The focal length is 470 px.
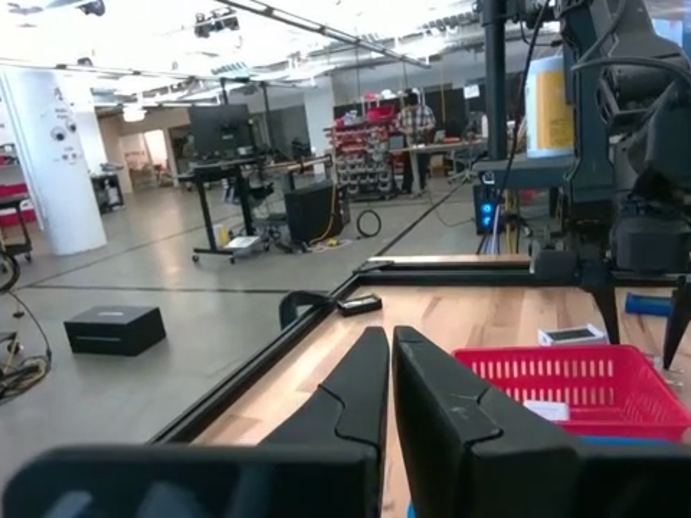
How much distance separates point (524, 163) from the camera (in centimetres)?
103.6

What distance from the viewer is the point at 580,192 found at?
63.5 centimetres

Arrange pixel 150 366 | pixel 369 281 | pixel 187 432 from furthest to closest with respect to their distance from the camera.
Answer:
pixel 150 366 → pixel 369 281 → pixel 187 432

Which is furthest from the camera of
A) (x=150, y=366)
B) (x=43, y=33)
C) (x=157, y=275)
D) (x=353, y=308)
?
(x=43, y=33)

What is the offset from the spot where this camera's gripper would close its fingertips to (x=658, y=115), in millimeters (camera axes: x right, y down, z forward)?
(227, -129, 241)

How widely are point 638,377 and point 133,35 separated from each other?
18.597 ft

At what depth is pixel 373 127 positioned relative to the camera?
5.085 m

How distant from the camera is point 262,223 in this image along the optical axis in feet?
15.435

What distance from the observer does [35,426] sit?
82.82 inches

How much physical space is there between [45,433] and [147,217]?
165.54 inches

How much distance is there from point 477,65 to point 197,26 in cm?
298.8

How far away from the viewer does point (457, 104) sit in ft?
16.542

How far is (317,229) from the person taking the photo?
4439 mm

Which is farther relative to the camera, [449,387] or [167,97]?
[167,97]

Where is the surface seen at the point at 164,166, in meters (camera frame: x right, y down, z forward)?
(-2.169, -1.114, 5.608)

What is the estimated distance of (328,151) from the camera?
5.234 metres

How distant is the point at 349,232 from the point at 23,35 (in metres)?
3.669

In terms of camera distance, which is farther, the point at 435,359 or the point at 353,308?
the point at 353,308

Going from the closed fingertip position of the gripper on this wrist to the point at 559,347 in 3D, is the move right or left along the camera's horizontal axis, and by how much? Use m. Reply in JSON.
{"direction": "right", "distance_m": 0.174}

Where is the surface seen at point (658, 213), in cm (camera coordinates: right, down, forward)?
(27.0, -3.9, 39.7)

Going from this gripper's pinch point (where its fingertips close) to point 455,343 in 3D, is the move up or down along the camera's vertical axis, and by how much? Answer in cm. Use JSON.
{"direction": "down", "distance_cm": 8.2}

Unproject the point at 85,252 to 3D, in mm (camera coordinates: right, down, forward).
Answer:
(-2915, -72, 5220)

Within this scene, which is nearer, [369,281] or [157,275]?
[369,281]

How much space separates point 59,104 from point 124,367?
3.604 m

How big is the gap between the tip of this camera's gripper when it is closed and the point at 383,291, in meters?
0.664

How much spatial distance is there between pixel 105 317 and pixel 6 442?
37.96 inches

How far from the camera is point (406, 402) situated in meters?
0.091
